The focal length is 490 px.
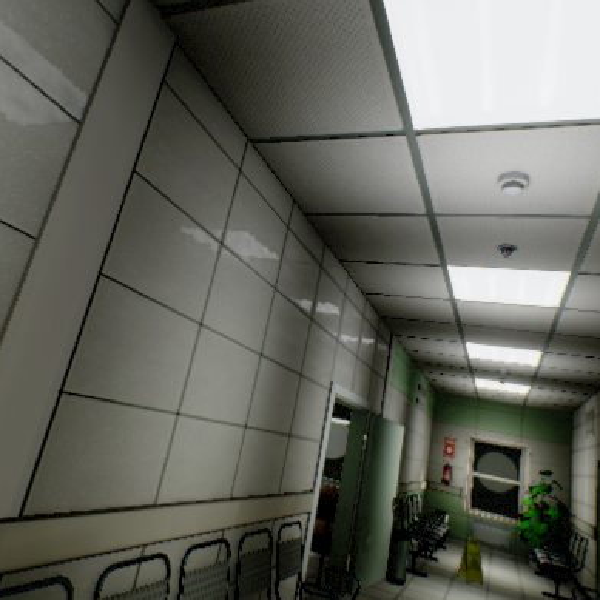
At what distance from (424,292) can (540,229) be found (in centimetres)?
188

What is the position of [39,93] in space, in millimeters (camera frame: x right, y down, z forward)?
(-920, -730, 1661)

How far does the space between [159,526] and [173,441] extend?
40 cm

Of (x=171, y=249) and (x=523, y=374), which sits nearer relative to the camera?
(x=171, y=249)

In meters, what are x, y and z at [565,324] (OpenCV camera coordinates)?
(2.82, 0.24, 5.41)

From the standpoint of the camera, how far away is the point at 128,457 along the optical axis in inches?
90.1

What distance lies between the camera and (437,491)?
1217 cm

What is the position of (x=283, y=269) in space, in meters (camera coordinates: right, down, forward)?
(-0.13, -0.24, 3.68)

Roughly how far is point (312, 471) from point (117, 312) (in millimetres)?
3061

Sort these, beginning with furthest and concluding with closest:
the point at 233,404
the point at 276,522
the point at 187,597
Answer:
the point at 276,522
the point at 233,404
the point at 187,597

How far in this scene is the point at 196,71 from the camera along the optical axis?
248 centimetres

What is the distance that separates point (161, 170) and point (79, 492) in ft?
4.75

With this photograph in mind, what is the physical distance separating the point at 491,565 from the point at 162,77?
424 inches

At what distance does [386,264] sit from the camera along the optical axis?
4666 millimetres

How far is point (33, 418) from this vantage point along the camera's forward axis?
1747 mm

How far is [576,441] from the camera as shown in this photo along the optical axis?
10.8m

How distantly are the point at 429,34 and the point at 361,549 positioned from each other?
5.85m

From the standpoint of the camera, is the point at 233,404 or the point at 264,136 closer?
the point at 264,136

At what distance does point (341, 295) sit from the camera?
5041 mm

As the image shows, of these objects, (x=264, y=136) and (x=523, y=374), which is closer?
(x=264, y=136)

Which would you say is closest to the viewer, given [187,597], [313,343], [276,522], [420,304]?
[187,597]

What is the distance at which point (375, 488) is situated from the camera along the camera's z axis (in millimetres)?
6542

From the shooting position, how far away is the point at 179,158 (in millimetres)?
2418
